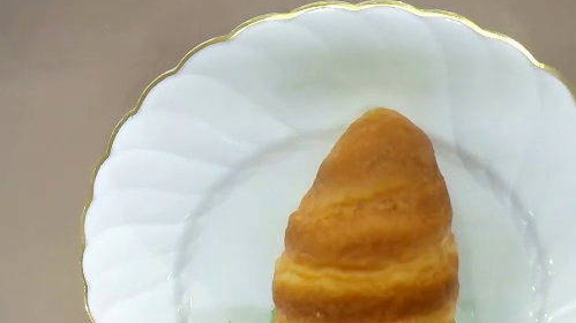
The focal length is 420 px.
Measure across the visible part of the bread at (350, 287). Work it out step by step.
True size ≈ 5.2 cm
Edges: (273, 280), (456, 298)
Size in the image = √((456 − 273)² + (298 − 280)²) = 184 px
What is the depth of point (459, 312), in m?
0.151
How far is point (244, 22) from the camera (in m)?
0.127
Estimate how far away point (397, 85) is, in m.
0.121
